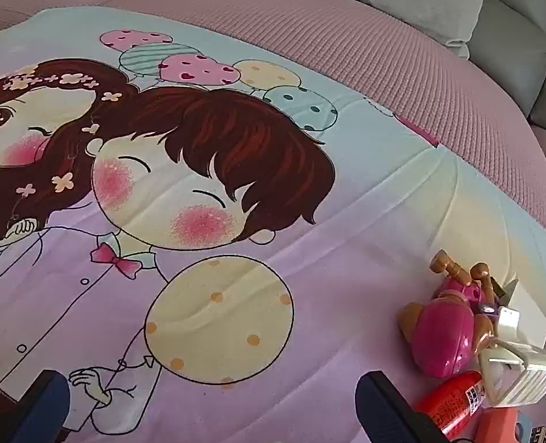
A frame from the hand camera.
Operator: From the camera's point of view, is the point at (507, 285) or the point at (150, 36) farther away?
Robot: The point at (150, 36)
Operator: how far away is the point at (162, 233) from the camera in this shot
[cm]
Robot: Approx. 16.8 centimetres
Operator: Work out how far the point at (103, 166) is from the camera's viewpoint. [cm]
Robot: Approx. 18.0 centimetres
